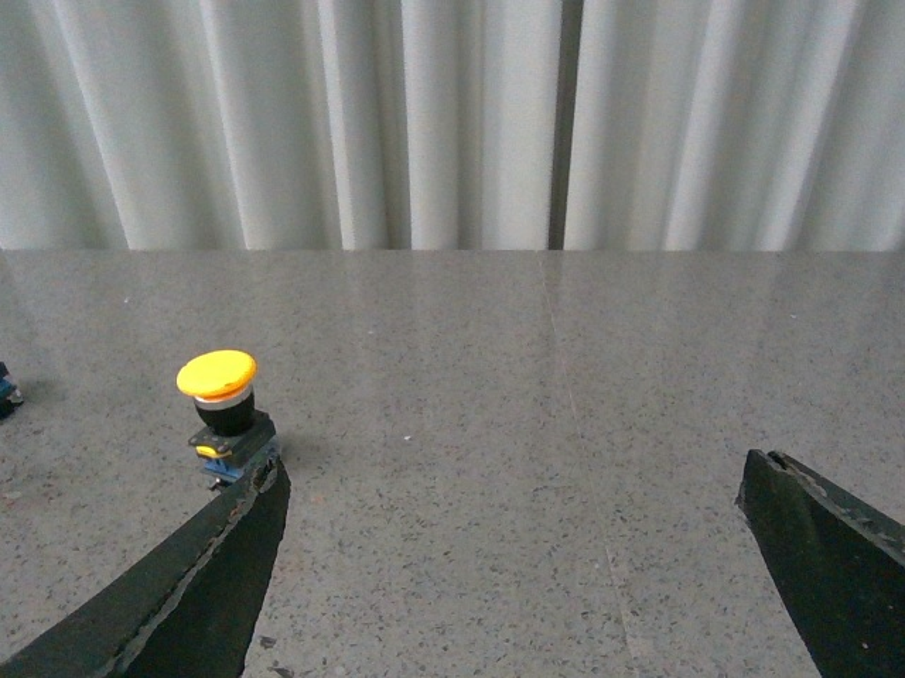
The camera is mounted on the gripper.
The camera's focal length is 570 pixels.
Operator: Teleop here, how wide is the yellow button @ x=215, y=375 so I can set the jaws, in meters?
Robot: Around 0.037 meters across.
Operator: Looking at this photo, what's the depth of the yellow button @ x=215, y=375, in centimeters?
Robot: Somewhere near 28.8 centimeters.
